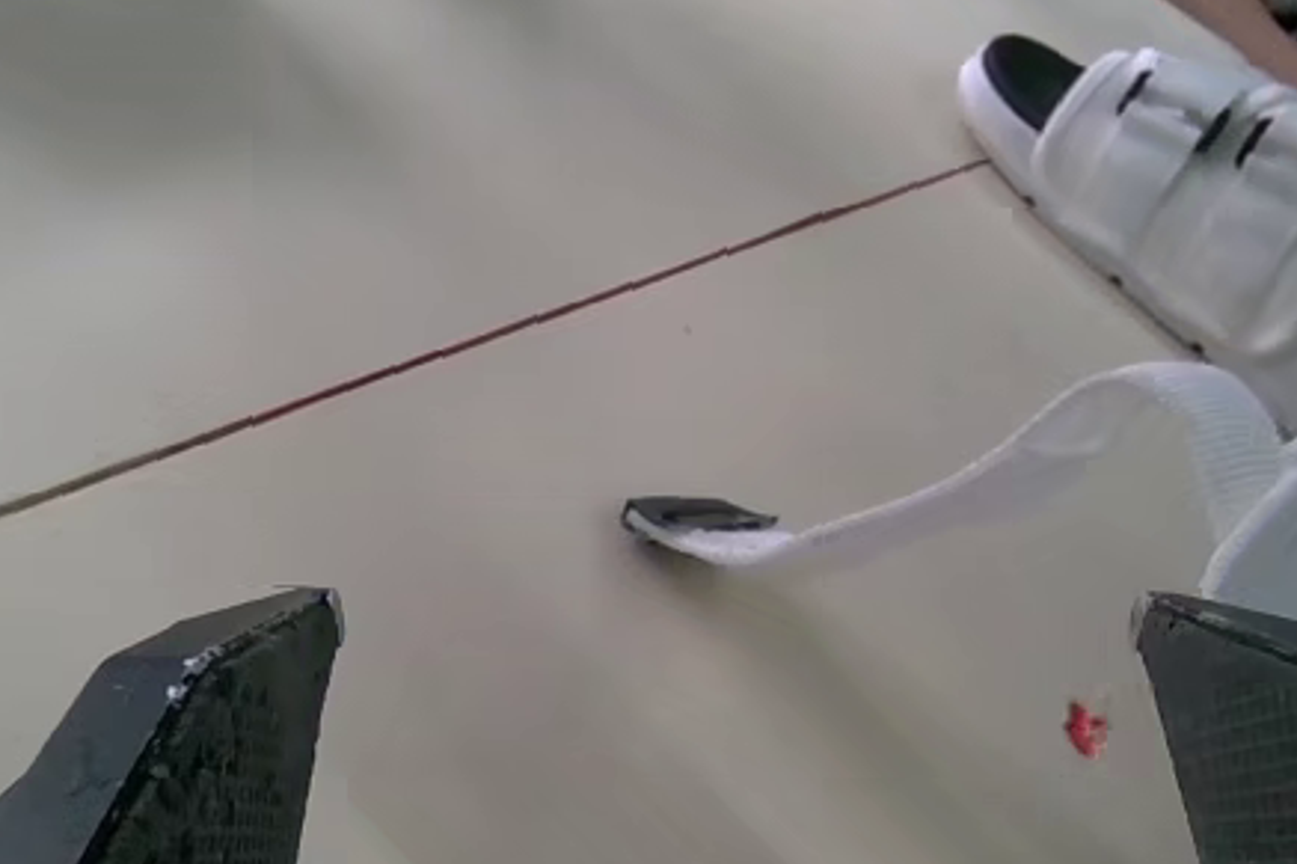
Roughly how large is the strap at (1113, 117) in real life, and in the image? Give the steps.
Real size ≈ 4.5 cm
Edge pixels: (1075, 87), (1181, 172)
Size in pixels = √((1181 − 1075)² + (172 − 87)²) = 136 px
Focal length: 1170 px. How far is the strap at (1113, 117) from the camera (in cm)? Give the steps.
Distance = focal length × real size / size in pixels = 1170 × 4.5 / 136 = 38.7 cm
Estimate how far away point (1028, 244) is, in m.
0.38
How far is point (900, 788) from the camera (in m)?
0.21
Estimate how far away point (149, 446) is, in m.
0.19
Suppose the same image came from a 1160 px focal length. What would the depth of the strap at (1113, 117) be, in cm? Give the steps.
Distance = focal length × real size / size in pixels = 1160 × 4.5 / 136 = 38.4 cm
